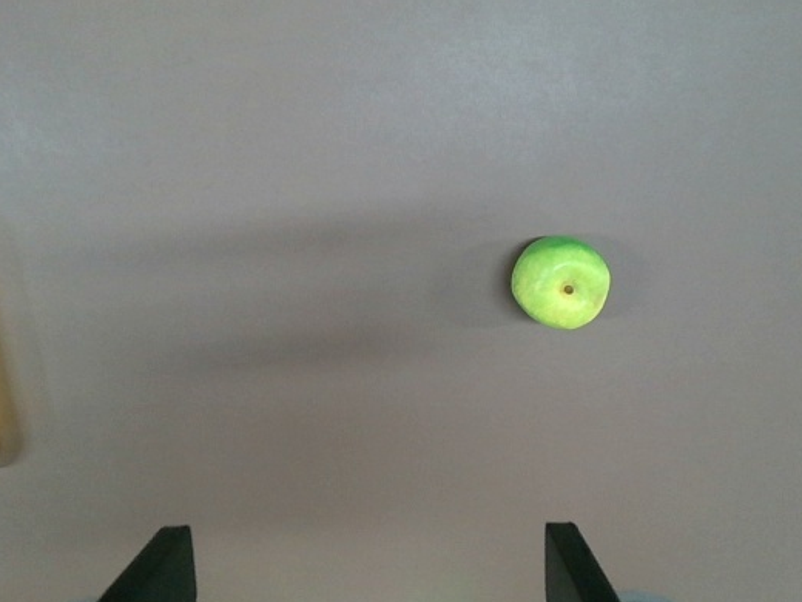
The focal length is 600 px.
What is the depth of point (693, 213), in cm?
53.8
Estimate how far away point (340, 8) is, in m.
0.498
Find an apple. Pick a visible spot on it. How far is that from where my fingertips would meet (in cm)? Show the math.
Where the fingertips would meet: pixel (370, 534), depth: about 16.4 cm
Apple: pixel (562, 277), depth: about 49.6 cm
Ahead = object depth - fingertip depth = 49.6 - 16.4 = 33.2 cm
Right of the fingertips: about 13.8 cm
Down from the fingertips: about -9.3 cm
Total distance = sqrt(ahead^2 + right^2 + down^2) = sqrt(33.2^2 + 13.8^2 + (-9.3)^2) = 37.1 cm
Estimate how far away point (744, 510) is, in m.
0.624
